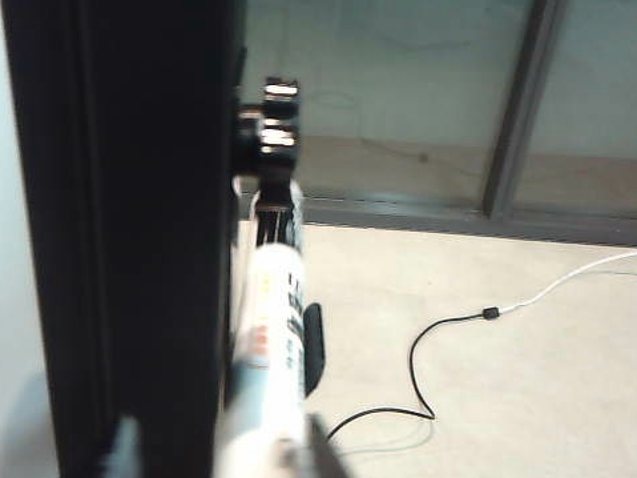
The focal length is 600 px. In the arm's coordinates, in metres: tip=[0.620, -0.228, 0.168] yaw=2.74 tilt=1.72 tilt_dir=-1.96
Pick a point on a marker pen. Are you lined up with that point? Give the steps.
Marker pen: at (266, 322)
Going straight down, the gripper lands at: (218, 460)
Gap right in the image ≈ 0.007 m
Gap up in the image ≈ 0.028 m
Image right, in the arm's axes = (cos(yaw), sin(yaw)) = (cos(2.74), sin(2.74)) = (-0.920, 0.391)
Image up, in the arm's axes = (-sin(yaw), cos(yaw)) = (-0.391, -0.920)
Move = gap right · image right + gap up · image up = 0.007 · (-0.920, 0.391) + 0.028 · (-0.391, -0.920) = (-0.017, -0.023) m
New position = tip + move = (0.620, -0.228) + (-0.017, -0.023) = (0.603, -0.251) m
Length of the move = √((-0.017)² + (-0.023)²) = 0.029 m
Lined up (within 0.02 m)? 0.029 ≥ 0.02, so no
